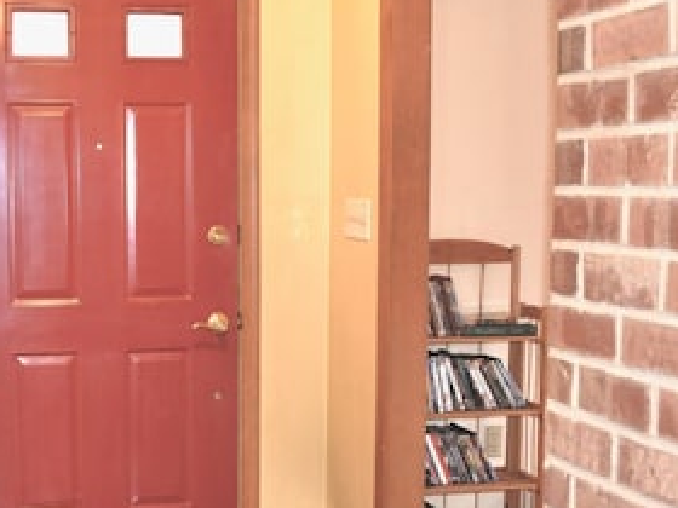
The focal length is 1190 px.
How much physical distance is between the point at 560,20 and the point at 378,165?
2326mm

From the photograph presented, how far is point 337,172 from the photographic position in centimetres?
427

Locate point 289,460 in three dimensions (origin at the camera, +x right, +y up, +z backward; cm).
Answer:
(-18, -77, -438)

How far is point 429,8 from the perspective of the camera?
3830 millimetres

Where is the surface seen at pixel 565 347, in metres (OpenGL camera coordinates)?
(0.29, -0.12, -1.56)

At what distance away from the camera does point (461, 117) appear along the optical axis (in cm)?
455

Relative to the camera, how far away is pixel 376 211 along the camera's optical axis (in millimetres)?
3938

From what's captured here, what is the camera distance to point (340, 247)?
4264 millimetres

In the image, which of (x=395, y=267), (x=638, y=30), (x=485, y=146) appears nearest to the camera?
(x=638, y=30)

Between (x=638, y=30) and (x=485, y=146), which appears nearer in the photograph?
(x=638, y=30)

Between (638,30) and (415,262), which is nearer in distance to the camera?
(638,30)

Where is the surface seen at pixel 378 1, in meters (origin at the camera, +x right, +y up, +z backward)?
(0.12, 0.80, -3.91)

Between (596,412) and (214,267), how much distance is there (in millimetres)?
2864

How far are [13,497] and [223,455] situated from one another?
30.6 inches

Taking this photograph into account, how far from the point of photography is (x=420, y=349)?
390cm

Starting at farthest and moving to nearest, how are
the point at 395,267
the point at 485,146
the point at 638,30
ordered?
the point at 485,146 → the point at 395,267 → the point at 638,30

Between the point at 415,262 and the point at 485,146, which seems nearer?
the point at 415,262

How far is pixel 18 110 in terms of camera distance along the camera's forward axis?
13.2 feet

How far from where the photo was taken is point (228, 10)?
166 inches

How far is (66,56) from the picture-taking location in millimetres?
4049

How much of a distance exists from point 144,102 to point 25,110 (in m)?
0.41

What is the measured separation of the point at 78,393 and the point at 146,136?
936mm

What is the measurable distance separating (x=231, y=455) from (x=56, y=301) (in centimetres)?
86
